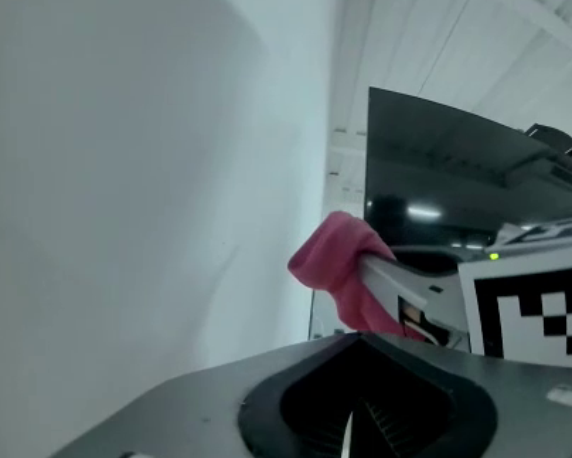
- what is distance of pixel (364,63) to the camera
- approximately 1.23 metres
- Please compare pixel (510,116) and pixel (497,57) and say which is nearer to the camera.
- pixel (497,57)
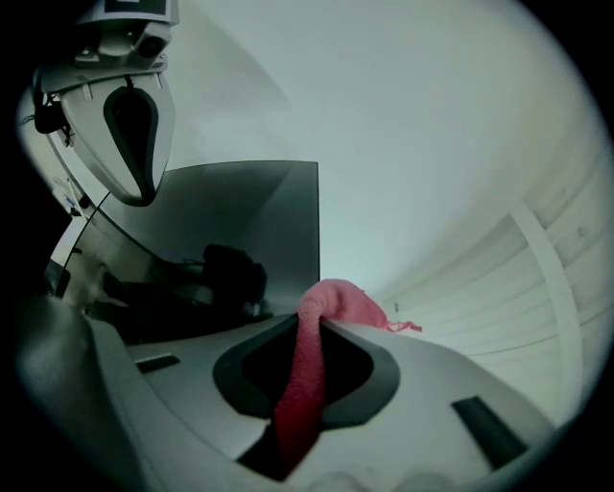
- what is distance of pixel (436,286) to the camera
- approximately 1.05 metres
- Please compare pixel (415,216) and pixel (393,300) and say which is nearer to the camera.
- pixel (415,216)
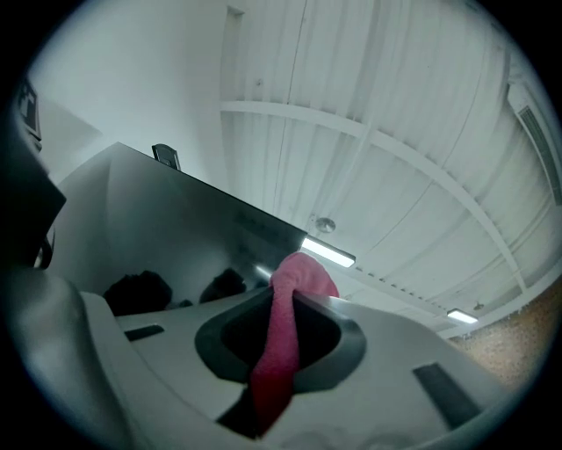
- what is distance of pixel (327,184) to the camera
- approximately 1.30 metres
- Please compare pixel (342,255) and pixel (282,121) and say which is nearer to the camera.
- pixel (282,121)
